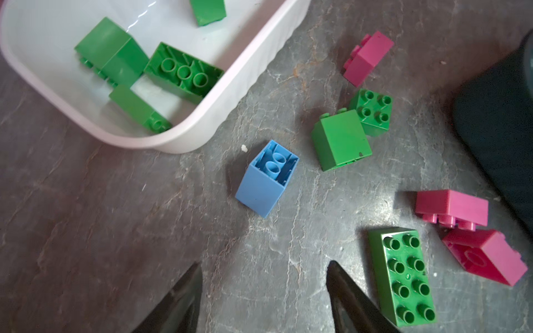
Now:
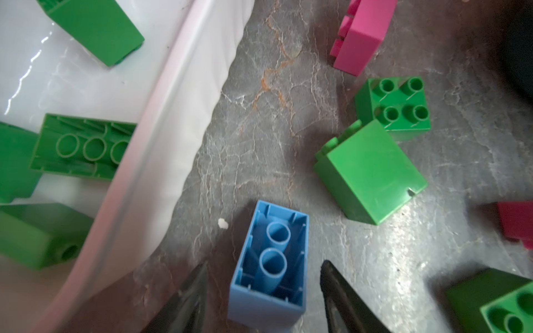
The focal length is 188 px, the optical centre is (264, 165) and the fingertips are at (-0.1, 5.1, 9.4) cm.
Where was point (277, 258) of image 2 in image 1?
[275, 168]
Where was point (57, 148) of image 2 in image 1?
[162, 64]
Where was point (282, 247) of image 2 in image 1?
[279, 165]
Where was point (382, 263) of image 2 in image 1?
[335, 203]
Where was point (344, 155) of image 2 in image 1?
[330, 122]
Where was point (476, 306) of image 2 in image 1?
[379, 234]
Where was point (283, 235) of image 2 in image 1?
[281, 160]
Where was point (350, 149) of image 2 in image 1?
[335, 120]
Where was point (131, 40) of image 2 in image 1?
[218, 13]
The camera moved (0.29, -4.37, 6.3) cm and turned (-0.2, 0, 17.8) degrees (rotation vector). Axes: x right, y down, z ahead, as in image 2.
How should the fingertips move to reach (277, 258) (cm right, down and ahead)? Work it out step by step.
Match in image 1: (275, 168)
Lens distortion: small
With the camera's turn undone = (275, 168) rotated by (0.2, 0, -17.8) degrees = (275, 164)
Parallax in y = 164 - 258 = -94 px
Pixels from centre = 164 - 165 = -1 px
Depth = (focal length × move down - pixels from centre × move ahead) / parallax = (188 × (-4.37) - (-1) × 6.3) / (-94) = (-821.56 - (-6.3)) / (-94) = -815.26 / (-94) = 8.7 cm
Right of the camera ≈ 0.6 cm
Down from the camera ≈ 4.0 cm
From the fingertips = (right, down, depth) - fingertips = (0.6, 4.0, 8.7) - (-0.1, 5.1, 9.4) = (0.7, -1.1, -0.7) cm
Would closing now pinch that exact spot? maybe
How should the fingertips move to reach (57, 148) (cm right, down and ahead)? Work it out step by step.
Match in image 1: (162, 64)
Lens distortion: small
With the camera's turn undone = (162, 64) rotated by (0.2, 0, -17.8) degrees = (136, 99)
Parallax in x = 136 - 57 = 79 px
Pixels from centre = 136 - 264 = -128 px
Depth = (focal length × move right - pixels from centre × move ahead) / parallax = (188 × 0.29 - (-128) × 6.3) / 79 = (54.52 - (-806.4)) / 79 = 860.92 / 79 = 10.9 cm
Right of the camera = (x - centre x) × depth / focal length = (57 - 264) × 10.9 / 188 = -12.0 cm
Down from the camera = (y - centre y) × depth / focal length = (148 - 165) × 10.9 / 188 = -1.0 cm
From the fingertips = (right, down, depth) - fingertips = (-12.0, -1.0, 10.9) - (-0.1, 5.1, 9.4) = (-11.9, -6.1, 1.5) cm
Would closing now pinch that exact spot? no
